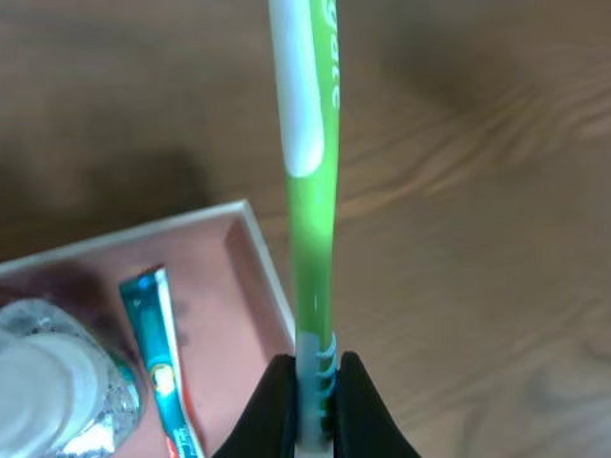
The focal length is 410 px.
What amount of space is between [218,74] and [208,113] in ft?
0.126

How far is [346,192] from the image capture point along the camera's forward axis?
1.152ft

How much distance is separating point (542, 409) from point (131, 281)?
0.352 m

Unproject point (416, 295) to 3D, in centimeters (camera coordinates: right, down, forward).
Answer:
(9.3, 5.6, 34.6)

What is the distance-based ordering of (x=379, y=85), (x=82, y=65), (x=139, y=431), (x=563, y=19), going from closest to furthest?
(x=139, y=431), (x=82, y=65), (x=379, y=85), (x=563, y=19)

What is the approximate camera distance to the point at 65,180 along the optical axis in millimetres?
286

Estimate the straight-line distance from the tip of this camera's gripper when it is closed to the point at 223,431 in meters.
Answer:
0.212

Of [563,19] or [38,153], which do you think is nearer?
[38,153]

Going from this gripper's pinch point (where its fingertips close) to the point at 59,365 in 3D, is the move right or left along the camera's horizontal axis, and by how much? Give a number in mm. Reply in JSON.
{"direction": "left", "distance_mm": 83}

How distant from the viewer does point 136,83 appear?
0.320m

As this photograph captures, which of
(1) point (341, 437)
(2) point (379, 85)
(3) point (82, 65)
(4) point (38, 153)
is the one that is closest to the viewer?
(1) point (341, 437)

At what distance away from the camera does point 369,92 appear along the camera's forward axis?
0.386 m

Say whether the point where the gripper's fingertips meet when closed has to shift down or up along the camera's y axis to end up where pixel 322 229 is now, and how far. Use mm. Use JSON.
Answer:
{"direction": "up", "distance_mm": 34}

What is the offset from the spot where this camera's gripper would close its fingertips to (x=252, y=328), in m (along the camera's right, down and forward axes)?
(-0.037, 0.038, 0.201)

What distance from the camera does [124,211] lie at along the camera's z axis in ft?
0.959

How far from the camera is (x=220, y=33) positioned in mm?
353

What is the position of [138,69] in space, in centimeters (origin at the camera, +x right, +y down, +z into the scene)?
(-13.2, -12.6, 32.3)

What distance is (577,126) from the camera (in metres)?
0.463

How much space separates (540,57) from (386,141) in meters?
0.250

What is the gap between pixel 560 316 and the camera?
1.269ft

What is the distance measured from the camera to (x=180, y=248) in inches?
11.58

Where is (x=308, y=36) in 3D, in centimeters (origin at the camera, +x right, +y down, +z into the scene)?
(0.0, -3.0, 6.3)

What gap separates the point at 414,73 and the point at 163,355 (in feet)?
1.119

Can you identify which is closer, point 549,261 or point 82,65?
point 82,65

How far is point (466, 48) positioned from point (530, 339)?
30.2 cm

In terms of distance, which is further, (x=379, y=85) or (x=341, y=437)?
(x=379, y=85)

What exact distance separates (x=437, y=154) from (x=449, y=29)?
15.4 cm
